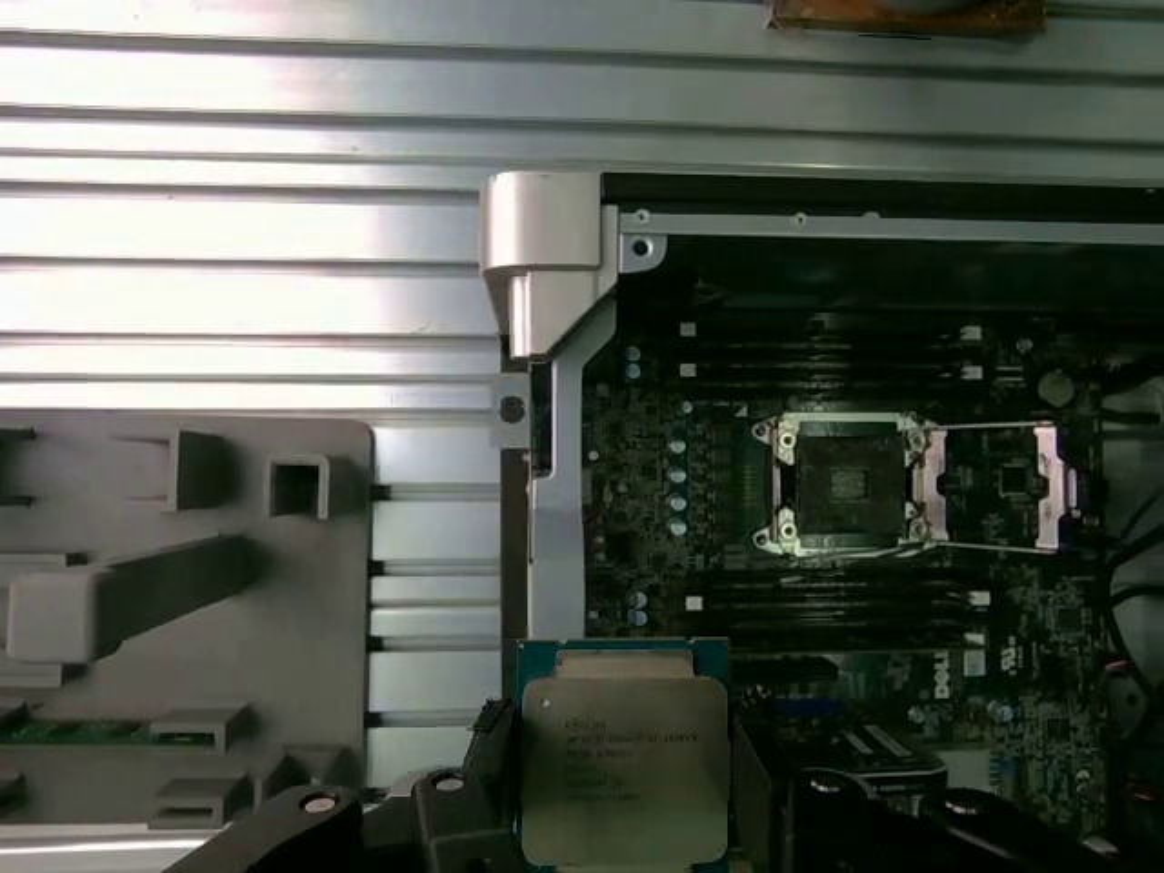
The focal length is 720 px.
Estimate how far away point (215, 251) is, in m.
0.379
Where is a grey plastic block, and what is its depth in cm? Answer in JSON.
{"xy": [200, 804], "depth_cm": 34.4}
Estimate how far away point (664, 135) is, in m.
0.395
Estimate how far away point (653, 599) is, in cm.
37.0
